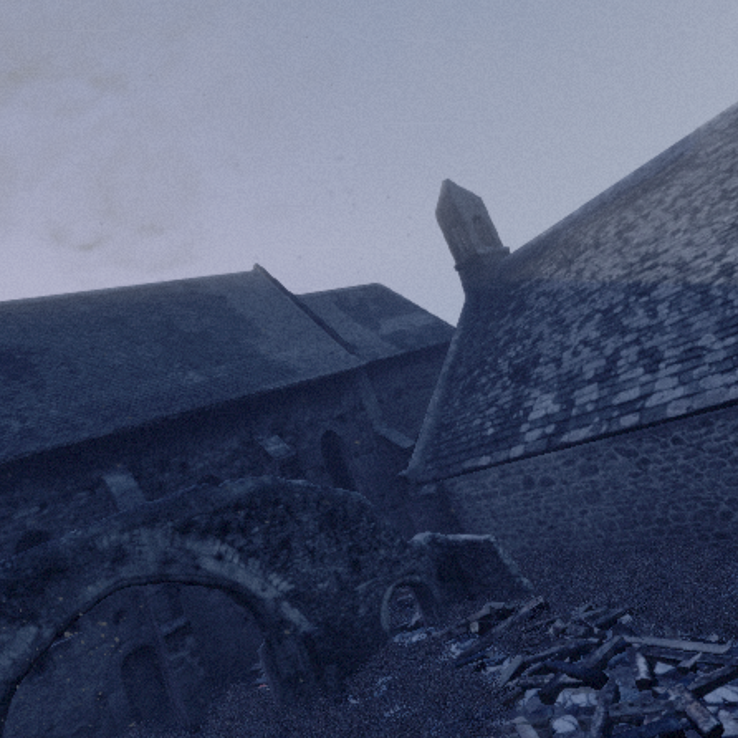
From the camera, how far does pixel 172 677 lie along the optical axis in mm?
11887

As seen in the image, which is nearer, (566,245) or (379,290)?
(566,245)

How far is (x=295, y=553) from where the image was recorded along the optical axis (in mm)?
10861

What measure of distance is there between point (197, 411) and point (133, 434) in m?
1.79

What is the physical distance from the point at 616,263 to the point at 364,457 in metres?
9.60

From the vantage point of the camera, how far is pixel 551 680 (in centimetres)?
801

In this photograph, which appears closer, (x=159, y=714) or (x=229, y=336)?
(x=159, y=714)

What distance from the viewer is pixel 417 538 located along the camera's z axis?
12.7 m

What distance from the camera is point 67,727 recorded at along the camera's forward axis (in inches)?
451

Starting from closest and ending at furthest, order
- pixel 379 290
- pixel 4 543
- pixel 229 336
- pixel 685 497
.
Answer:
pixel 685 497, pixel 4 543, pixel 229 336, pixel 379 290

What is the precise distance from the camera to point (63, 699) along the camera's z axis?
1158cm

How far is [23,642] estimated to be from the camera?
836 centimetres

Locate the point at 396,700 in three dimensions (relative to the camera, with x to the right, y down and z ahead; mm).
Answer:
(449, 5646, 9095)

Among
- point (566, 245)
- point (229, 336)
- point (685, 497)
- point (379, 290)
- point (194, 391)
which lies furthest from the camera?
point (379, 290)

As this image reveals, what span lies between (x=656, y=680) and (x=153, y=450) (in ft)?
40.1

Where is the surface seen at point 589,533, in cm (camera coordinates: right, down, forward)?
(509, 381, 1251)

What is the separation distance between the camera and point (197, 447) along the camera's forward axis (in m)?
15.1

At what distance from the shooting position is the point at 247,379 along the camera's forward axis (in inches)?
662

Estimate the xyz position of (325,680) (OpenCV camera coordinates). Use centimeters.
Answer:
(-85, 591, 1007)

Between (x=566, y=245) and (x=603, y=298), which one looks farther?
(x=566, y=245)

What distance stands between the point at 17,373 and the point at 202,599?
827 centimetres

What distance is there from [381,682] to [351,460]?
27.3 ft

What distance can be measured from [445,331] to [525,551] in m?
11.0
